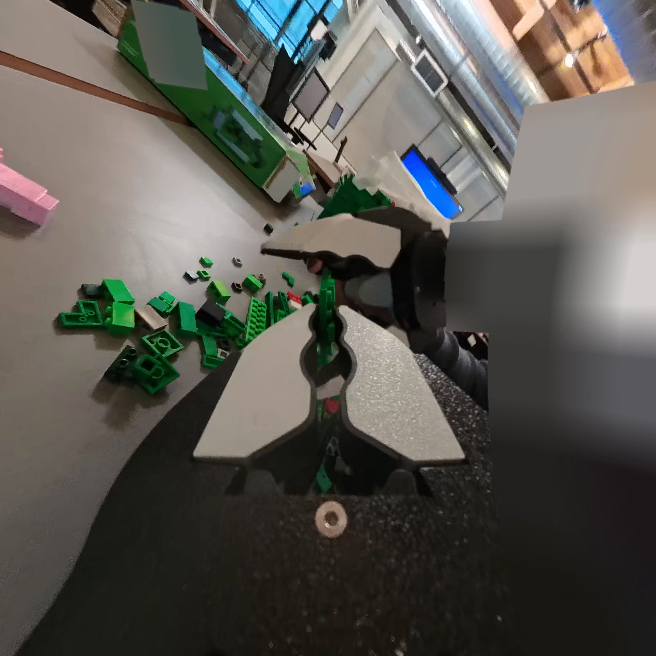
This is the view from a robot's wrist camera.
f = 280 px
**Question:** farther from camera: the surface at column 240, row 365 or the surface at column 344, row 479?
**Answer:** The surface at column 344, row 479.

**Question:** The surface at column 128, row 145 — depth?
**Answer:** Approximately 0.268 m.

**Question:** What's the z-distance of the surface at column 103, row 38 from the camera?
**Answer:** Approximately 0.394 m.

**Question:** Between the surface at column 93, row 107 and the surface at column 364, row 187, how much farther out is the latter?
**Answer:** Approximately 0.210 m.

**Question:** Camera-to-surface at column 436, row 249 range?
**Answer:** Approximately 0.198 m.

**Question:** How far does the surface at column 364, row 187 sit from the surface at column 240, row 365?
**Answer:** Approximately 0.470 m.

